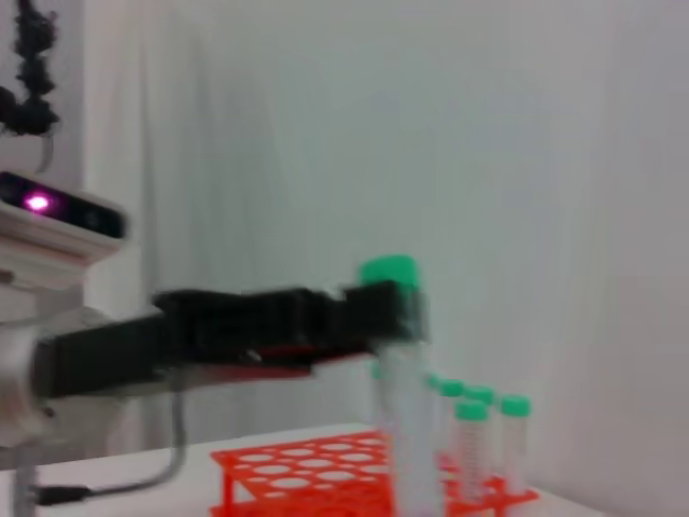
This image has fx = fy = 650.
Prompt: please estimate depth for the surface at (263, 179)
Give it in m. Number only.
Response: 1.015

Prompt: Do you think the surface at (566, 158) or the surface at (663, 434) is closer to the camera?
Response: surface at (663, 434)

Prompt: When you look at this picture and think about how far things are from the camera, which would you say is nearer, the surface at (268, 38) or the surface at (654, 463)?
Response: surface at (654, 463)

Prompt: depth from camera for the surface at (595, 82)
Give it in m. Number only.
Response: 0.610

Prompt: From the camera, how far is the surface at (454, 21) (m)? Number only.
Response: 0.741

Prompt: What is the true 3D distance from the surface at (566, 158) to the surface at (454, 21) (m)? Number only.
Response: 0.225

